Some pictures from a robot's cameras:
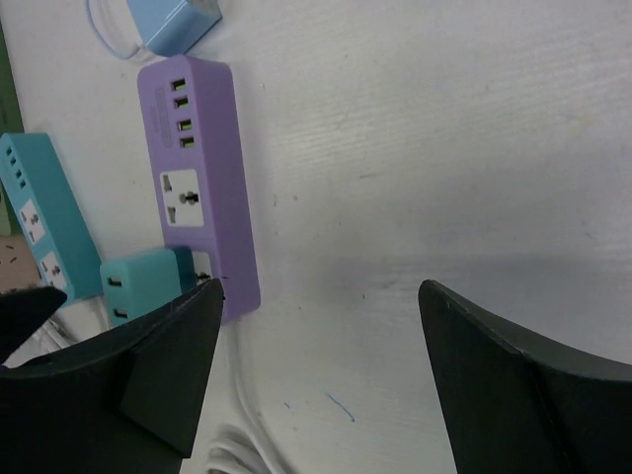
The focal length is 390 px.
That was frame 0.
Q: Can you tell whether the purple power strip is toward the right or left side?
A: Left.
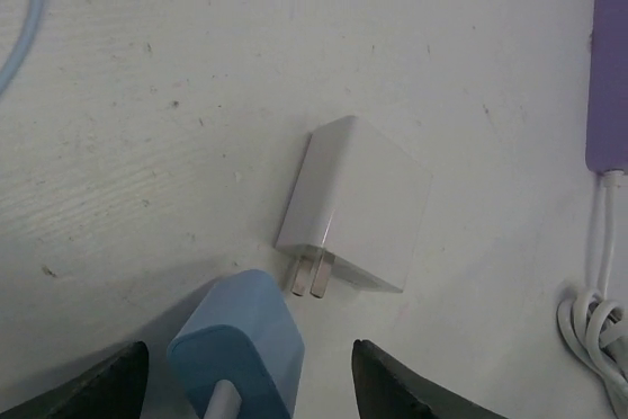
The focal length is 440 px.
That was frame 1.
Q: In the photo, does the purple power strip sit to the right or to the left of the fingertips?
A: Right.
